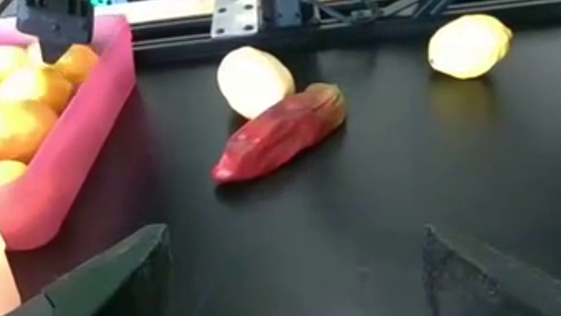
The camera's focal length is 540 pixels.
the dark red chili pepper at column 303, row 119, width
Around 4.0 centimetres

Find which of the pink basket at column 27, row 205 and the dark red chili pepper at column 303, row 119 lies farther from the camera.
The dark red chili pepper

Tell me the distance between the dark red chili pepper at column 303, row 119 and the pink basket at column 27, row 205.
Around 20.5 centimetres

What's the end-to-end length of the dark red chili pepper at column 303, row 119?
Around 12.3 centimetres

